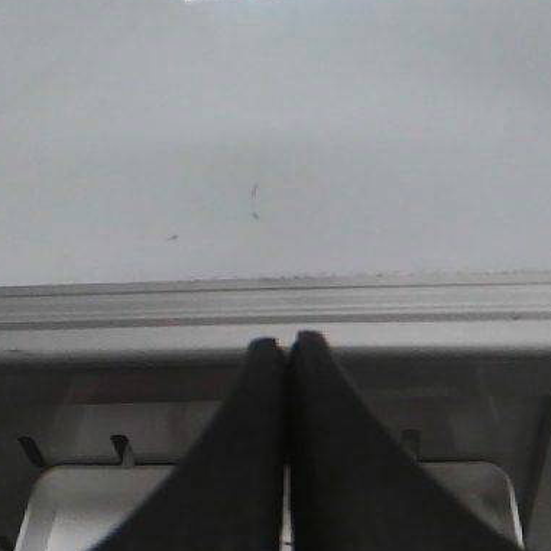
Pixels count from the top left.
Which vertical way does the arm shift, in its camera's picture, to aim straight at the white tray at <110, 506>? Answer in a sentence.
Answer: Shift down, then it points at the white tray at <110, 506>.
